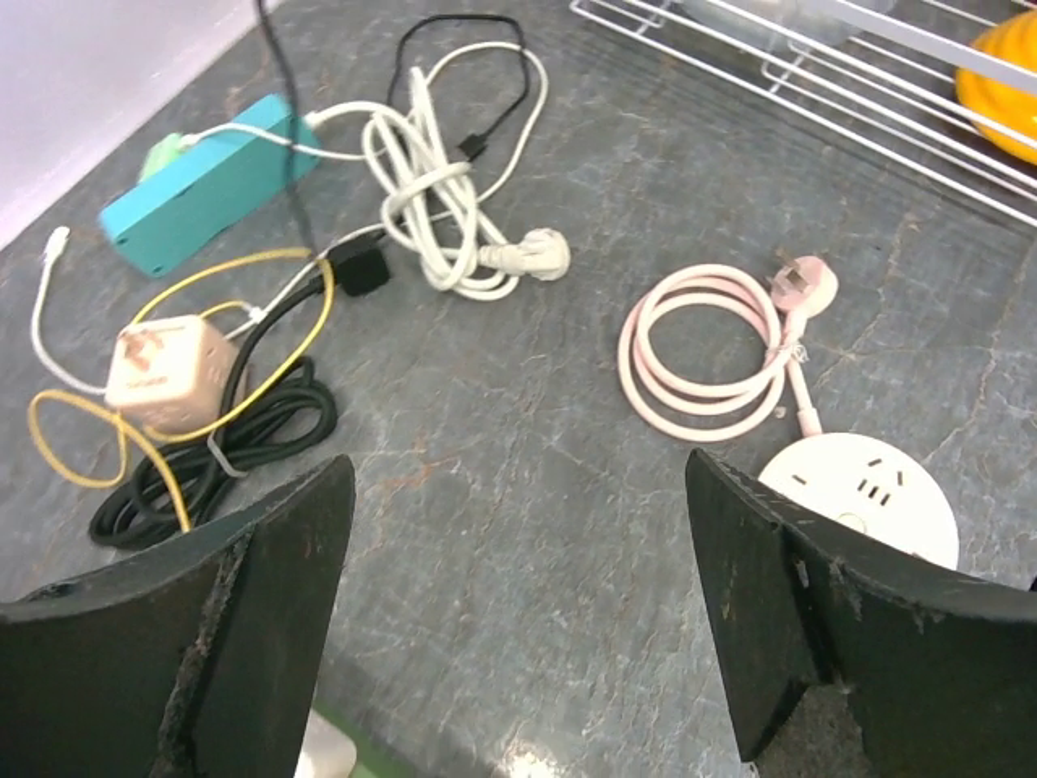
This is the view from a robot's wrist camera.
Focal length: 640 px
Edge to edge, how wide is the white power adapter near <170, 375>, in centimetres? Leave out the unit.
6
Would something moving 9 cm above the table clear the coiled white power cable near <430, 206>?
Yes
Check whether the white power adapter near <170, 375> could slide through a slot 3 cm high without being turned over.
No
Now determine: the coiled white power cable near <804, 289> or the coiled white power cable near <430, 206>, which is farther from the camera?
coiled white power cable near <430, 206>
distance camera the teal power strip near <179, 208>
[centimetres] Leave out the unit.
44
